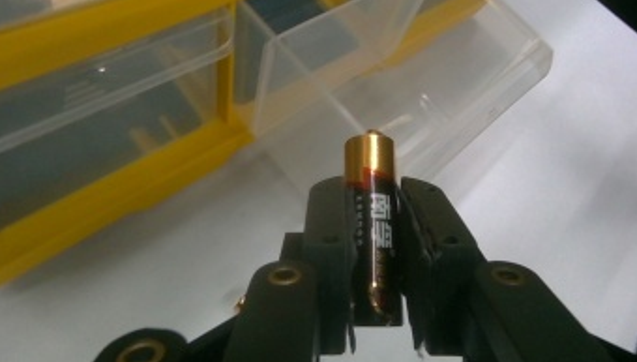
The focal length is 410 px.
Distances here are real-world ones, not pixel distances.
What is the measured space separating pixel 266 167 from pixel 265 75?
87 mm

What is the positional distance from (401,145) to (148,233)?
6.50 inches

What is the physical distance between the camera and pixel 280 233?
0.754 ft

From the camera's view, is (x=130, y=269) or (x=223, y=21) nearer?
(x=223, y=21)

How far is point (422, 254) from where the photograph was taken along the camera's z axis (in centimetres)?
7.4

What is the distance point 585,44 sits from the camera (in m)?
0.37

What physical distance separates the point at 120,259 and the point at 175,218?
0.03 m

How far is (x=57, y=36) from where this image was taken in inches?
4.59

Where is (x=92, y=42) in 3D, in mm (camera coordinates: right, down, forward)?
(-68, -42, 124)

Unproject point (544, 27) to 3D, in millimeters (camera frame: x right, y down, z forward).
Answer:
(208, -141, 366)

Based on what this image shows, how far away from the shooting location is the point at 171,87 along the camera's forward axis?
0.18 m

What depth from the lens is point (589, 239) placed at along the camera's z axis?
27.5 cm

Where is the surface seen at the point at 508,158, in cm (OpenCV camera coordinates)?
(13.9, -1.6, 29.2)

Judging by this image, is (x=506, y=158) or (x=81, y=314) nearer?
(x=81, y=314)

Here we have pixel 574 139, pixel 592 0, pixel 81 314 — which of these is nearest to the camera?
pixel 81 314

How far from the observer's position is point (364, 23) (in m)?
0.20

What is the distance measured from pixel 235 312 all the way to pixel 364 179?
0.14 metres

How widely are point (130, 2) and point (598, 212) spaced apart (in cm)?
31.7

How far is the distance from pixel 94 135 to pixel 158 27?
0.204 feet

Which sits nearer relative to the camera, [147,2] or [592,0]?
[147,2]

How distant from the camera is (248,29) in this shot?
0.16m

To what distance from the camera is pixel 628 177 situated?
12.12 inches

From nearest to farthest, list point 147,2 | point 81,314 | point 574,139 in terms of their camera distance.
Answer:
point 147,2, point 81,314, point 574,139
